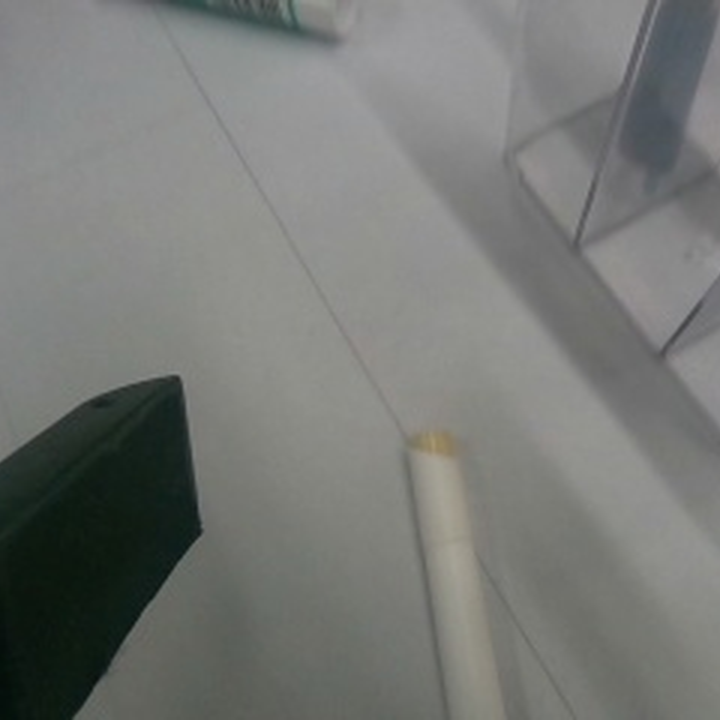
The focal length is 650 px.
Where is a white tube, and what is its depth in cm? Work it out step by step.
Position in the image: (466, 655)
Edge pixels: (430, 581), (477, 573)
Span in the image = √((477 − 430)² + (581 − 573)²) = 48 px
True span ≈ 1.2 cm
Distance from the camera = focal length × true span ÷ span in the image = 650 × 1.2 ÷ 48 = 16.2 cm
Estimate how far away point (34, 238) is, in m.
0.201
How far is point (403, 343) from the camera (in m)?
0.188
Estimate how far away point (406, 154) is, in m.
0.212
